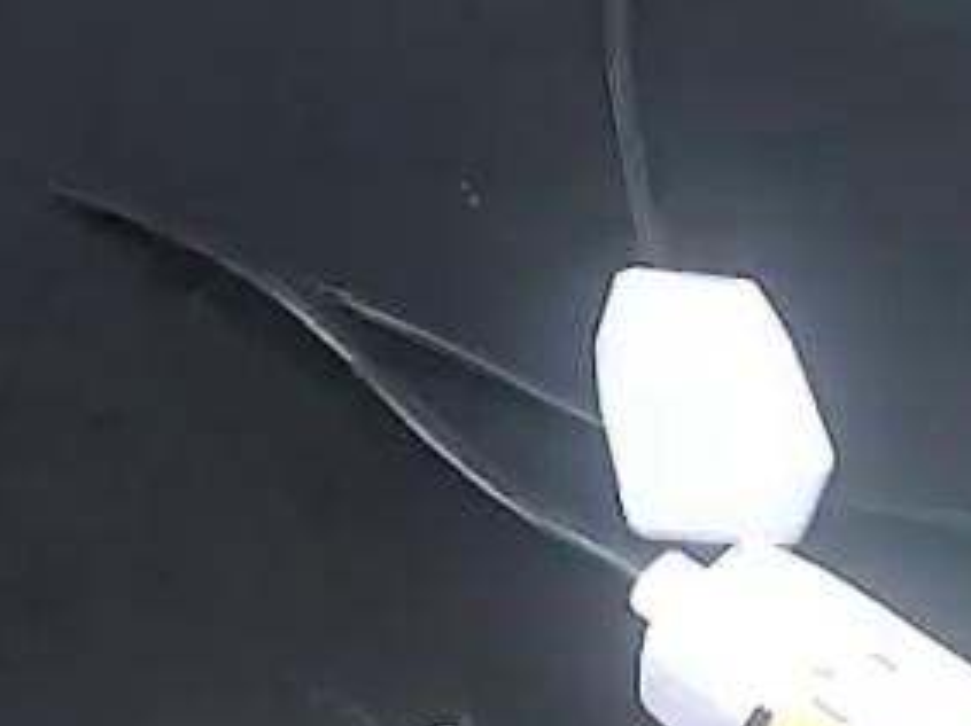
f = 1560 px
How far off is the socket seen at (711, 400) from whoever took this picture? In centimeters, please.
Around 23.5cm.

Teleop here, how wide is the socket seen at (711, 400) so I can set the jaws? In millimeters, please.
About 34mm.

